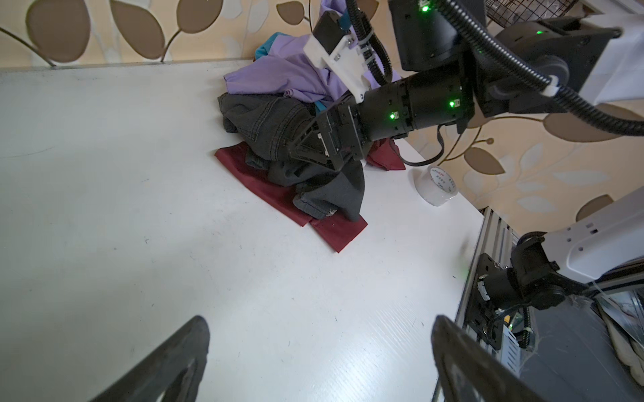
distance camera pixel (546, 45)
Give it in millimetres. 189
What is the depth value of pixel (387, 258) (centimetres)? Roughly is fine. 41
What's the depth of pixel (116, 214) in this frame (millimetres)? 273
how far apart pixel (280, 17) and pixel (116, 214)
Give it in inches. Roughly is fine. 23
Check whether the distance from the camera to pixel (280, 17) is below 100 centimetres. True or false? true
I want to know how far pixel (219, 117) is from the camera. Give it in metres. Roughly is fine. 0.43
